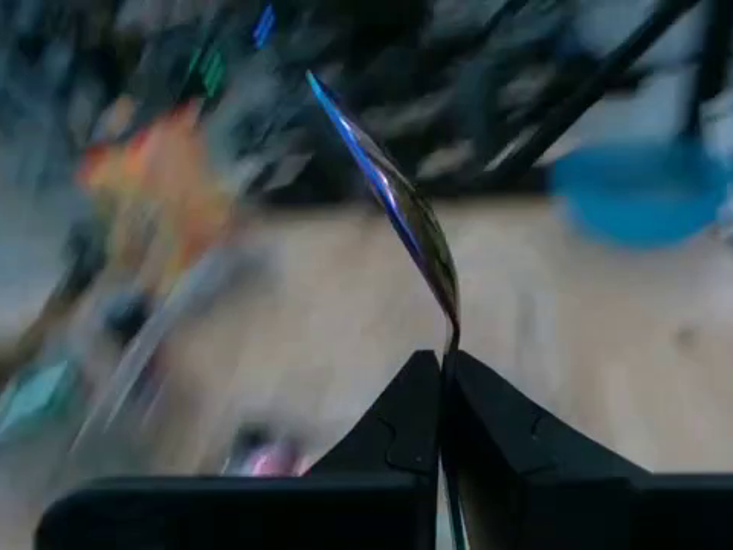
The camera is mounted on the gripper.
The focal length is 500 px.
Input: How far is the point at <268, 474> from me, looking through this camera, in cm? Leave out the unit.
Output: 32.3
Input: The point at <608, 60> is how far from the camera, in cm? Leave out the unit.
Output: 51.1
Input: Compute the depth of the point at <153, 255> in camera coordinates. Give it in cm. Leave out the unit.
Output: 51.2
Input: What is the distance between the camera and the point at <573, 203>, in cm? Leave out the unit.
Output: 48.6
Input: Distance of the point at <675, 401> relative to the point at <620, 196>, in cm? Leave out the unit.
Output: 29.5
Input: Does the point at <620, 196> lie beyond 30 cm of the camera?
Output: yes
